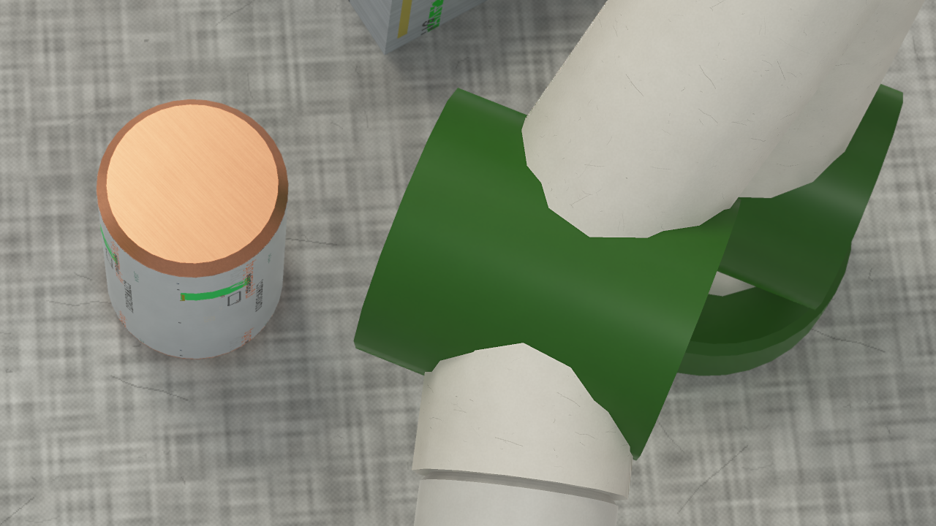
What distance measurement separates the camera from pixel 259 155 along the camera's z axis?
1052mm

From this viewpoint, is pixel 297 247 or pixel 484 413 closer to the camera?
pixel 484 413

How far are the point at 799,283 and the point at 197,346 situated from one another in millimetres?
250

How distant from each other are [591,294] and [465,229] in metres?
0.044

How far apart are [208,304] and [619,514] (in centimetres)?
19.7

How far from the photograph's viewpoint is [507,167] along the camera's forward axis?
0.857m

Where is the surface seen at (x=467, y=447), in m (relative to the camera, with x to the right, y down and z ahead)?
(0.000, 0.058, 0.855)

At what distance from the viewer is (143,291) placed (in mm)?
1066

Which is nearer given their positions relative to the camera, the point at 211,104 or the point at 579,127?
the point at 579,127

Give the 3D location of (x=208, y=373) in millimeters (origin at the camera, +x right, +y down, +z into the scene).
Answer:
(-109, 46, 1134)

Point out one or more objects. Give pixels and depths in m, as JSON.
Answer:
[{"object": "can", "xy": [193, 227], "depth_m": 1.039}]

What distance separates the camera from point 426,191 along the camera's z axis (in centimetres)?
85.1

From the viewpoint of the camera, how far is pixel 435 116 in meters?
1.183

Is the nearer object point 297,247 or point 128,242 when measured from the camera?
point 128,242

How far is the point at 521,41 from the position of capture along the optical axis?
119.9cm

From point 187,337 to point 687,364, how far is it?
20.9 cm

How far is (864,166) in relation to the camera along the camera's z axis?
1030 mm

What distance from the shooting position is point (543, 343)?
853 mm
